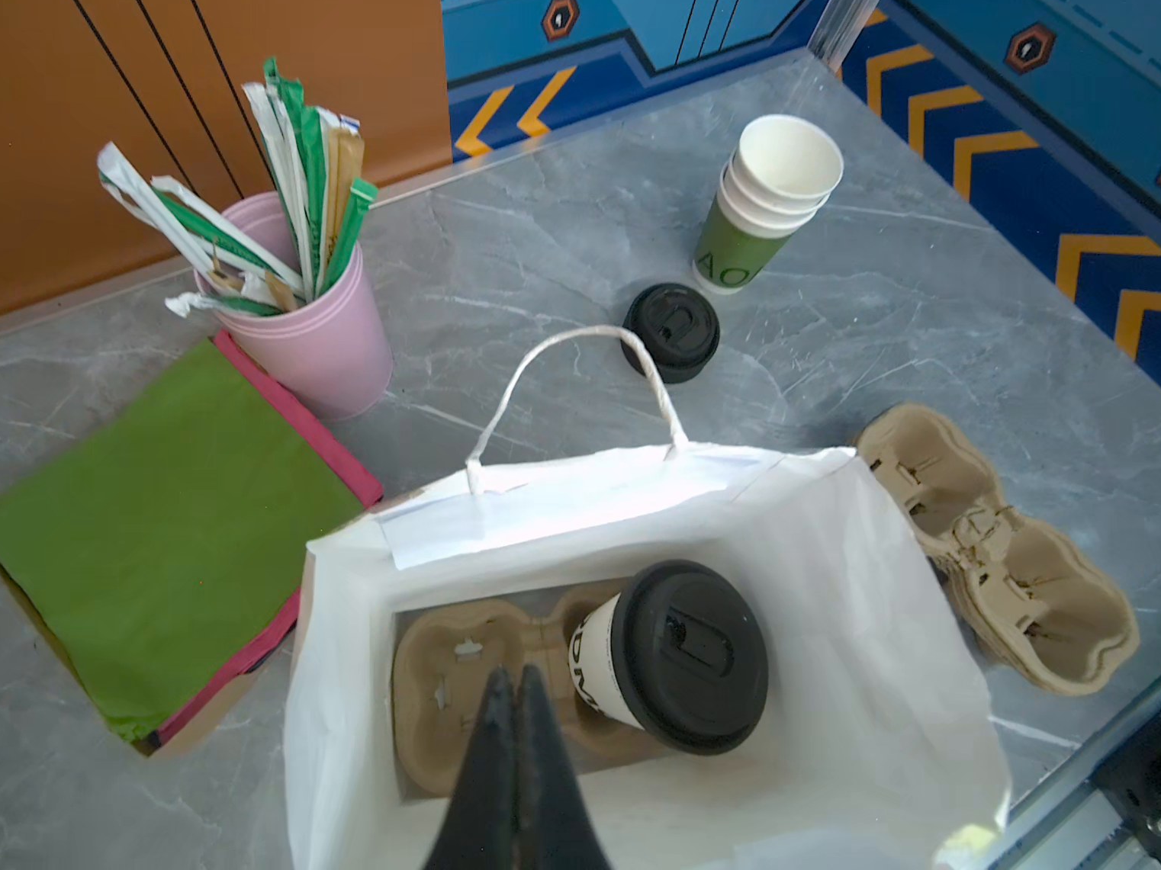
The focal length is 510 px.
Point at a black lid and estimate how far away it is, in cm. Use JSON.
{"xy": [689, 652], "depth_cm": 25.8}
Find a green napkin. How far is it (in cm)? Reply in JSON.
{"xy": [155, 531], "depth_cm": 37.9}
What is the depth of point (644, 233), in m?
0.576
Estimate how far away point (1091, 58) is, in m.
0.537
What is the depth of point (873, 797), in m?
0.198
